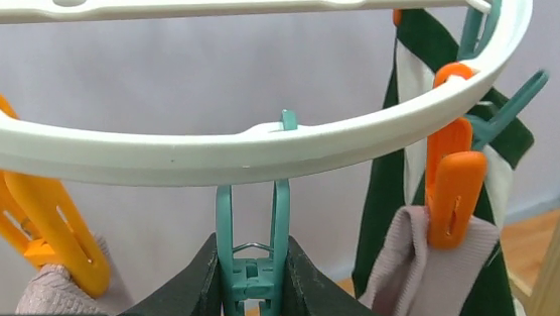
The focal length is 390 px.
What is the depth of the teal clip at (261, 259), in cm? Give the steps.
Actual span ≈ 2.0 cm
Opposite edges: (219, 259), (285, 259)
Span in pixels = 285 - 219 = 66 px
Distance = focal length * actual span / span in pixels = 390 * 2.0 / 66 = 11.8 cm
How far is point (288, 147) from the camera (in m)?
0.106
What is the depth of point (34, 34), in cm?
35.3
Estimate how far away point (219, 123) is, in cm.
44.4
